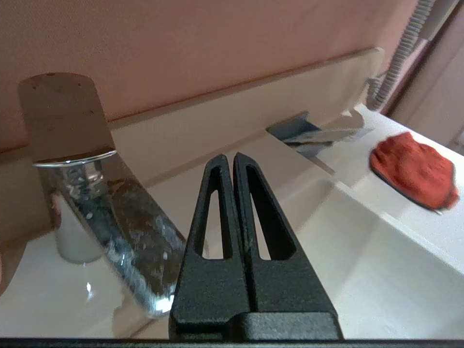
So which is further, the red-orange towel or the faucet?
The red-orange towel sits farther back.
Is the breadth of the red-orange towel smaller than 20cm?
yes
